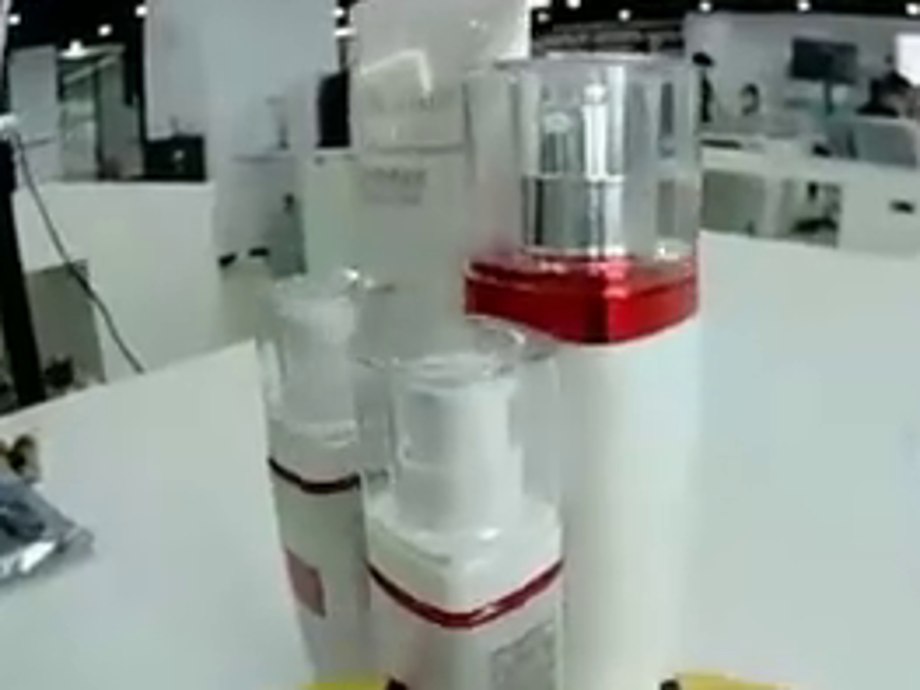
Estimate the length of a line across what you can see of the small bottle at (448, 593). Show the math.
True span ≈ 3.1 cm
Endpoints: (372, 593), (561, 593)
Span in pixels = 561 - 372 = 189 px
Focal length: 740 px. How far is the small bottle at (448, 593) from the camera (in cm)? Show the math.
Depth = focal length * true span / span in pixels = 740 * 3.1 / 189 = 12.1 cm
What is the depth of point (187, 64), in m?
3.96
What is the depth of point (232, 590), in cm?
23.9
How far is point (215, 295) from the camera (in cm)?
192.7
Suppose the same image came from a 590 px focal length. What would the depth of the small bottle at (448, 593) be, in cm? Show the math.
Depth = focal length * true span / span in pixels = 590 * 3.1 / 189 = 9.7 cm
